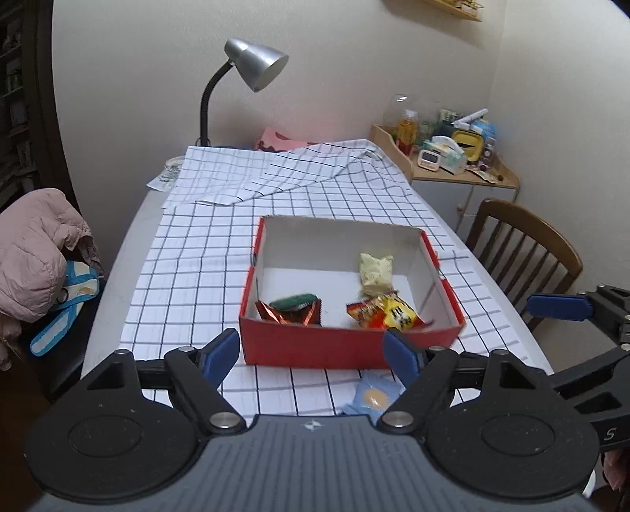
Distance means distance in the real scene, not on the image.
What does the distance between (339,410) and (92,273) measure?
0.96 m

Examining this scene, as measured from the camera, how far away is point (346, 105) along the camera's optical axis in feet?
3.33

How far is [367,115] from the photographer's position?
1.06 metres

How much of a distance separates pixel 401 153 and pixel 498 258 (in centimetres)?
53.5

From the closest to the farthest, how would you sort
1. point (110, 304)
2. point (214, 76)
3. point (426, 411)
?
point (426, 411), point (110, 304), point (214, 76)

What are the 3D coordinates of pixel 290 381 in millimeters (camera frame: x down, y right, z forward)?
(160, -29, 375)

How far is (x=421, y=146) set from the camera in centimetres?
101.3

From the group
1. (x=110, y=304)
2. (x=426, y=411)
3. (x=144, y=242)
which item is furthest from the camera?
(x=144, y=242)

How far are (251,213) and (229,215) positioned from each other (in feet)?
0.17

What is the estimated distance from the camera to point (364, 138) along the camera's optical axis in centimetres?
111.7

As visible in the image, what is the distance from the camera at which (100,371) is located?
72mm

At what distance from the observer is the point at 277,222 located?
0.48 meters

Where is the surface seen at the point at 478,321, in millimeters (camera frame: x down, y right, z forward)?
(109, 311, 480)

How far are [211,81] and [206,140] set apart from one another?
200 mm

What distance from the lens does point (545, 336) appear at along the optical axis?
91.2cm

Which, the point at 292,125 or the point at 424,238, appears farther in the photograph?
the point at 292,125

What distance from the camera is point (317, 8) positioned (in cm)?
74.2

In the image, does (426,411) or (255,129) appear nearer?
(426,411)

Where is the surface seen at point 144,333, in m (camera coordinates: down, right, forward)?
(0.111, -0.261, 0.397)

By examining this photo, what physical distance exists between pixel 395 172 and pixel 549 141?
711 millimetres

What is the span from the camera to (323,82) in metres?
0.94

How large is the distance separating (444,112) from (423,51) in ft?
0.95
